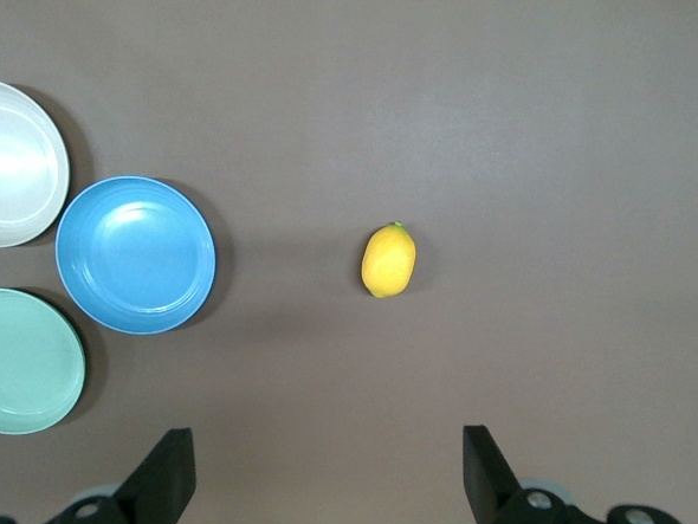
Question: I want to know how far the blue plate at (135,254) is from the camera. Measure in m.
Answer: Roughly 0.589 meters.

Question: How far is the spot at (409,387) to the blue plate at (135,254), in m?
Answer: About 0.397 meters, straight-line.

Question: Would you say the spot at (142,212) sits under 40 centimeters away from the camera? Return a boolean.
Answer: false

